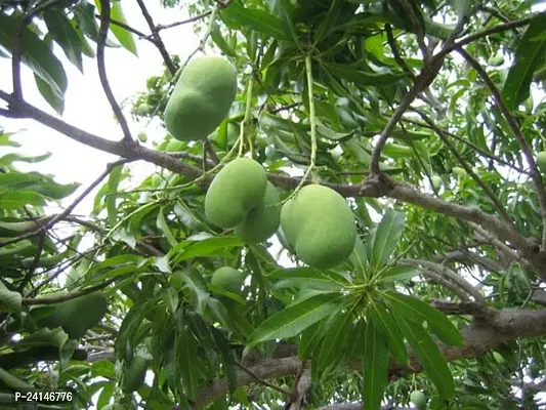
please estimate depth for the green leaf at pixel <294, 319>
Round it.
1.27 m.
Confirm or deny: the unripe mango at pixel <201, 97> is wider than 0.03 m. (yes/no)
Yes.
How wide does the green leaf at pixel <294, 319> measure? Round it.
0.04 m.
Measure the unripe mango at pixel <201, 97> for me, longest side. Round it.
0.10 m.
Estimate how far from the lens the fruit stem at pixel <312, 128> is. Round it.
1.06 m.
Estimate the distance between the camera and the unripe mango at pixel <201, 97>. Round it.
1.03 m.
